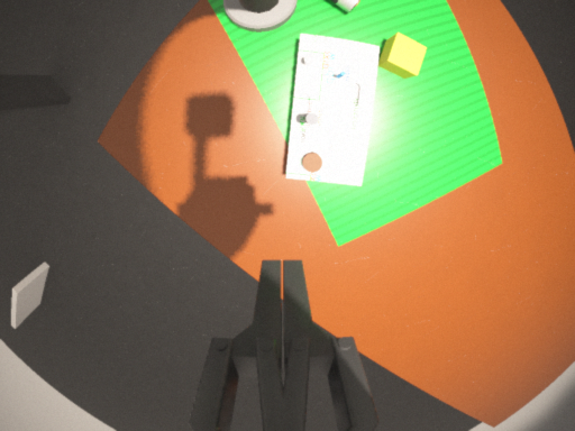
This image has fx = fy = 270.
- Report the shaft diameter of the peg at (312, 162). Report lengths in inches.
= 1
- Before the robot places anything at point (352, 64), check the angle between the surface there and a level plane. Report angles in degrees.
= 0
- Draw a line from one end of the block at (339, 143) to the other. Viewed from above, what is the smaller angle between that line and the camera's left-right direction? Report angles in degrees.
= 85
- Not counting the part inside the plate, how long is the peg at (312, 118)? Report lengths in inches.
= 2
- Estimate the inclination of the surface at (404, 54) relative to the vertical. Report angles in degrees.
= 90
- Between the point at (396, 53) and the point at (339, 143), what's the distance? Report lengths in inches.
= 5
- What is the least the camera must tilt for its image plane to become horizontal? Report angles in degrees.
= 21
